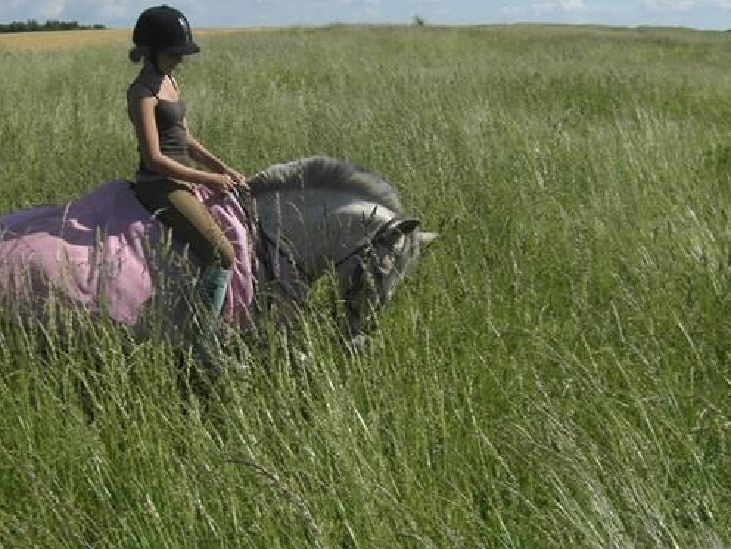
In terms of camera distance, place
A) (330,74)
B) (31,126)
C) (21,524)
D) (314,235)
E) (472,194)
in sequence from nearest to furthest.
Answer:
1. (21,524)
2. (314,235)
3. (472,194)
4. (31,126)
5. (330,74)

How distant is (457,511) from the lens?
2.29 m

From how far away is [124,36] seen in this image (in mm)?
39371

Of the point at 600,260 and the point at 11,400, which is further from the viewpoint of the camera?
the point at 600,260

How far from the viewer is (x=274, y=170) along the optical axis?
359 centimetres

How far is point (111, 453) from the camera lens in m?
2.60

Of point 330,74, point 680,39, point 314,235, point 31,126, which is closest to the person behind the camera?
point 314,235

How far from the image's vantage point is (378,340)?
3.19 meters

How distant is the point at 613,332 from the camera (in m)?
3.26

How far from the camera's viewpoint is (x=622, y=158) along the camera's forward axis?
19.7 feet

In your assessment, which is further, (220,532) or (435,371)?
(435,371)

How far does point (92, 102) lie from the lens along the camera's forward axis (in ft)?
29.3

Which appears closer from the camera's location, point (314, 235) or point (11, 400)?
point (11, 400)

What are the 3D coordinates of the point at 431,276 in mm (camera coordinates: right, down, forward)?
(261, 9, 3625)

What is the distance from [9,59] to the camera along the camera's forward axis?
1481 cm

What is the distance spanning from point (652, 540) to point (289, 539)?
2.70ft

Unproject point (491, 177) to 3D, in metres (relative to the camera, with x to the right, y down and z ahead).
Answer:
(0.74, -0.57, 5.36)

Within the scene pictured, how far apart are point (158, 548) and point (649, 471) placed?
1.19m

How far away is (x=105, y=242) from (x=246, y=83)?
823 cm

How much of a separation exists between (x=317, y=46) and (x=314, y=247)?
1509 centimetres

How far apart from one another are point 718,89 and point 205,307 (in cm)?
900

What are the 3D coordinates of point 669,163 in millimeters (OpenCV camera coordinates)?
(2025, -742, 6121)

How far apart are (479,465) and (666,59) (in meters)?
16.2
